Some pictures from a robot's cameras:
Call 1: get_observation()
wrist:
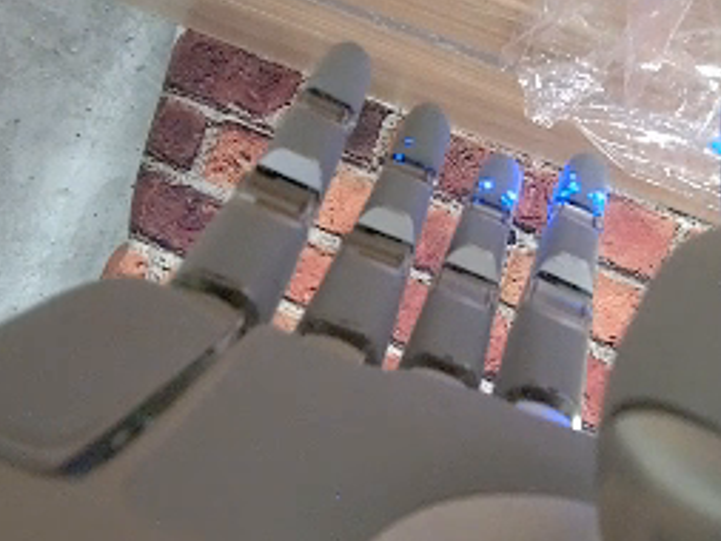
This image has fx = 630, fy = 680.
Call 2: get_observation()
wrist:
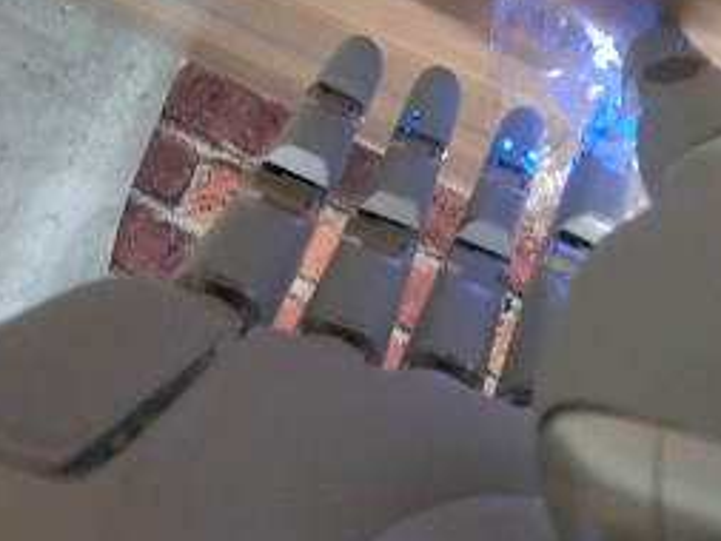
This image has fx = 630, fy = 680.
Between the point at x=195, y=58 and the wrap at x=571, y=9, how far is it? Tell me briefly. About 55.6 cm.
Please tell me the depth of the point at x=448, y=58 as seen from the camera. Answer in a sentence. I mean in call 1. I'd estimate 38.3 cm.
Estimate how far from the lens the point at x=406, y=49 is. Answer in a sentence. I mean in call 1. I'd estimate 40.5 cm.
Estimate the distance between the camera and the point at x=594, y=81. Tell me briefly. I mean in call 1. Approximately 27.3 cm.
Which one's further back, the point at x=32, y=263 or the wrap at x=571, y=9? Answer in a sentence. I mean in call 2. The point at x=32, y=263, it's more distant.
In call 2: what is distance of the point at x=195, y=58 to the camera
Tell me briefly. Around 63.5 cm.
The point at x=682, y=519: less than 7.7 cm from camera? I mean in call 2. yes
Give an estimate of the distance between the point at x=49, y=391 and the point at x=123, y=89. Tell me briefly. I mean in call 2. Looks like 70.3 cm.
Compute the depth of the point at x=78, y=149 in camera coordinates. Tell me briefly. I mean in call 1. Around 72.4 cm.
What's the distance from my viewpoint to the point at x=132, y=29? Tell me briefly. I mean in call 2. Somewhere near 65.2 cm.
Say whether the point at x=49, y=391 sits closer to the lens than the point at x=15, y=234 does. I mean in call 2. yes
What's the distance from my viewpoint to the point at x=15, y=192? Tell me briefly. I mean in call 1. Maybe 67.3 cm.
